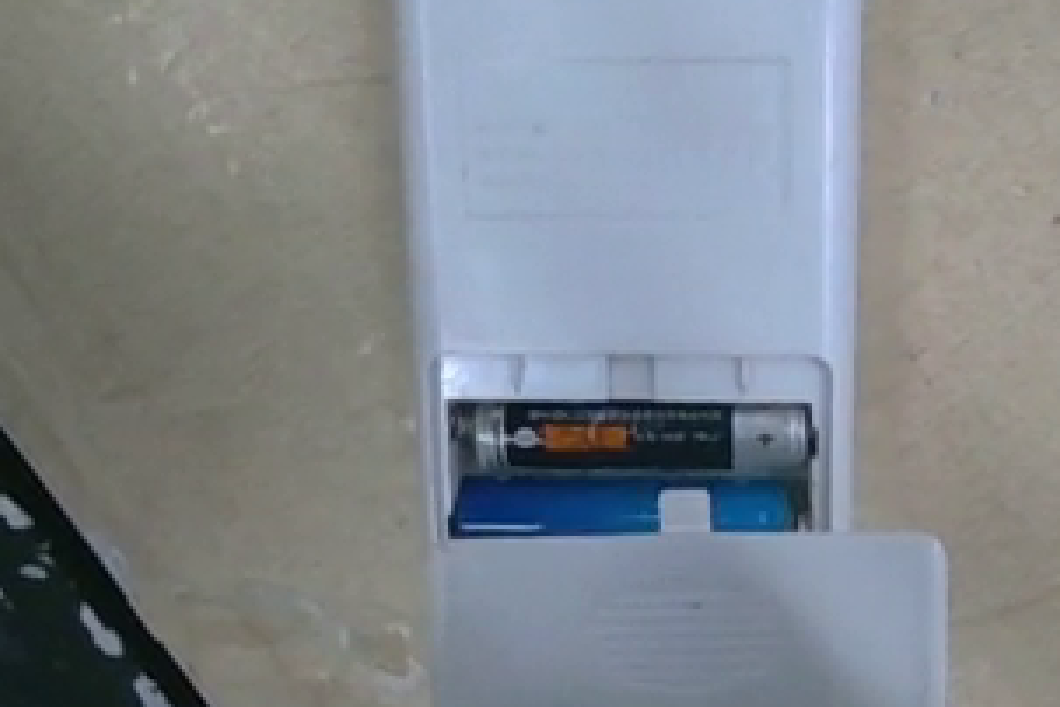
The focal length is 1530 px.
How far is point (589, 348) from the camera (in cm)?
18.3
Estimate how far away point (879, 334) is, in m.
0.198
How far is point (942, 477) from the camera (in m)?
0.203
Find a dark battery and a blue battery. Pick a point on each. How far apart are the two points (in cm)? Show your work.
Dark battery: pixel (655, 439), depth ~ 19.0 cm
Blue battery: pixel (564, 495), depth ~ 19.2 cm
Offset in the image plane ~ 1.4 cm
Depth offset = 19.2 - 19.0 = 0.2 cm
Distance = sqrt(offset in the image plane**2 + depth offset**2) = sqrt(1.4**2 + 0.2**2) = 1.4 cm
